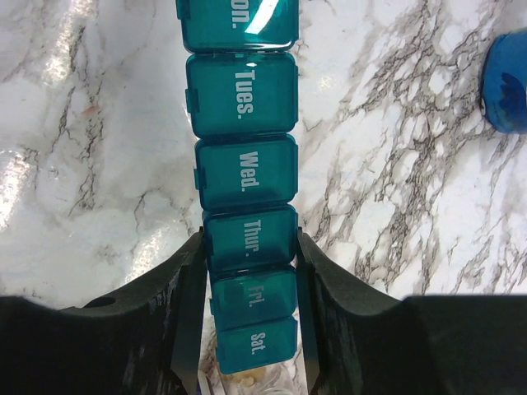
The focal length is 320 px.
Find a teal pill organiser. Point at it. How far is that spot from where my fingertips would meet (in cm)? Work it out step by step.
Where the fingertips would meet: at (252, 242), depth ≈ 14.9 cm
Teal pill organiser: at (240, 94), depth ≈ 12.0 cm
Forward = object depth − fingertip depth = 12.0 − 14.9 = -2.9 cm
Right of the fingertips ≈ -0.3 cm
Down from the fingertips ≈ -5.9 cm
Total distance = √(forward² + right² + down²) = √((-2.9)² + (-0.3)² + (-5.9)²) = 6.6 cm
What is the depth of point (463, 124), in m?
0.348
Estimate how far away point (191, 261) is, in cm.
11.0
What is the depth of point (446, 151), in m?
0.347
